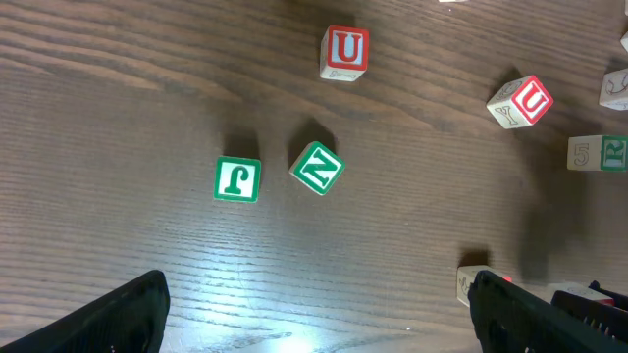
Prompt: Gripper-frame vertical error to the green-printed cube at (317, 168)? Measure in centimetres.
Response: Shift 2.3 centimetres down.

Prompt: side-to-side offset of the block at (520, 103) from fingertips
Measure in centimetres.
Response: Just about 16.4 centimetres right.

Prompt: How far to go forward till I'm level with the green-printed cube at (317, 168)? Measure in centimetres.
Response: 13.8 centimetres ahead.

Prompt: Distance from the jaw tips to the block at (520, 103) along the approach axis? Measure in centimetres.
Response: About 18.4 centimetres along the axis.

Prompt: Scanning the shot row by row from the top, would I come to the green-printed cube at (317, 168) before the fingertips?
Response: Yes.

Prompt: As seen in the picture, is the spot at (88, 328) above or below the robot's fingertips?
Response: The spot at (88, 328) appears below the robot's fingertips in the picture.

